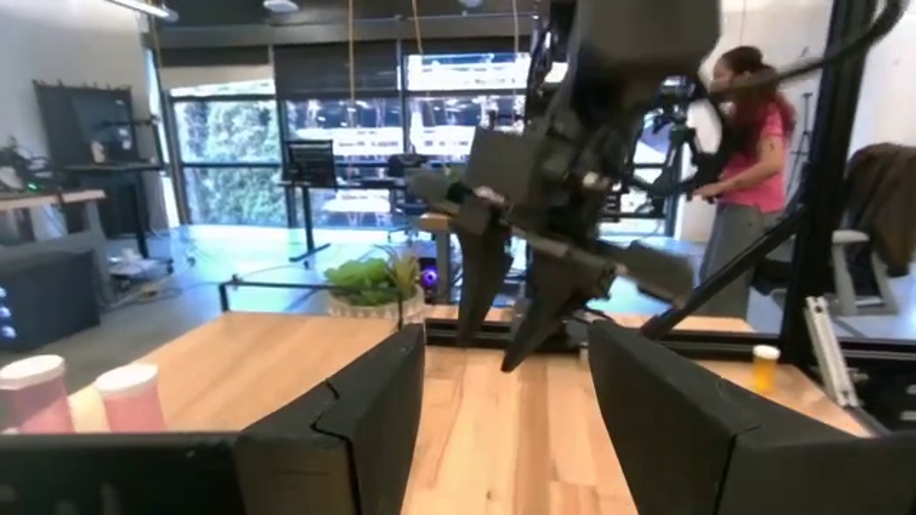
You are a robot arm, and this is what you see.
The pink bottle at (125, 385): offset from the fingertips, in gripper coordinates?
Shift 0.183 metres to the left, 0.084 metres down and 0.102 metres forward.

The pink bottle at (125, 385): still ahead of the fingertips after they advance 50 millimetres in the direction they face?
Yes.

